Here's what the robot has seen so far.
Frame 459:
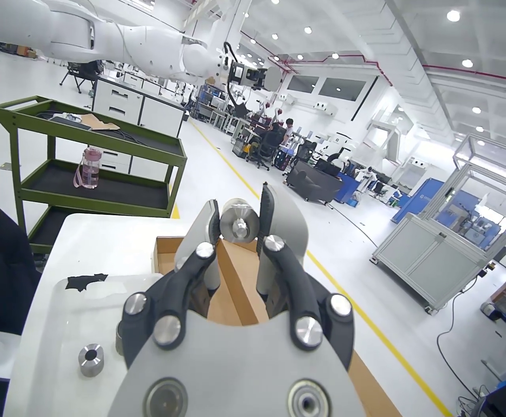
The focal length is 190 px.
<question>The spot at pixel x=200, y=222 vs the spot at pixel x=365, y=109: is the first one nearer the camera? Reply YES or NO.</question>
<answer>YES</answer>
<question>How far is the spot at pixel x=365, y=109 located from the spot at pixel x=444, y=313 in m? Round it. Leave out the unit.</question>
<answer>5.2</answer>
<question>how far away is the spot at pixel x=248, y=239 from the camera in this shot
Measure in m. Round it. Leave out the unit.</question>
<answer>0.1</answer>
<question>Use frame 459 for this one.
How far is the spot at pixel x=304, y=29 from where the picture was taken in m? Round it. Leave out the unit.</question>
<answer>4.4</answer>
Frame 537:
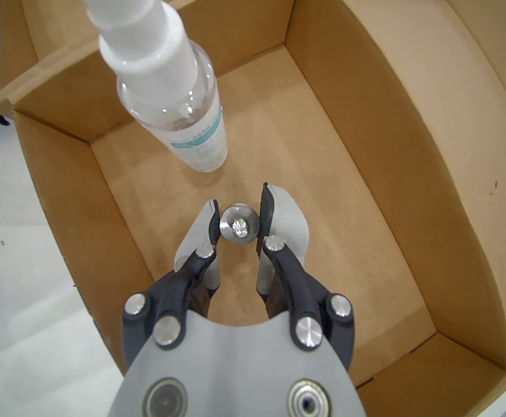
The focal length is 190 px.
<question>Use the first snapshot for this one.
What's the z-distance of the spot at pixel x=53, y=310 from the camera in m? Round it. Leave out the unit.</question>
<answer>0.3</answer>
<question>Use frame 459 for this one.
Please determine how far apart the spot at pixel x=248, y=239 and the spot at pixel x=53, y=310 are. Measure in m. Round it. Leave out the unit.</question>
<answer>0.4</answer>
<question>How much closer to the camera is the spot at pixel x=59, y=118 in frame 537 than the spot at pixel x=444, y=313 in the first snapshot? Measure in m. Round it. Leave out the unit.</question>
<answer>1.9</answer>
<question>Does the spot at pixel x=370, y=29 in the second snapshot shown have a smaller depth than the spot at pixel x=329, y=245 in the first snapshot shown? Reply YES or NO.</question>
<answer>YES</answer>
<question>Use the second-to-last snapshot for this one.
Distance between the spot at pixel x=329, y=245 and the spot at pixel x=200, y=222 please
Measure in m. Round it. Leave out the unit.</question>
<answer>2.6</answer>
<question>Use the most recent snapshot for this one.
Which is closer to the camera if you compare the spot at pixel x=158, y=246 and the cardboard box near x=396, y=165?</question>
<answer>cardboard box near x=396, y=165</answer>
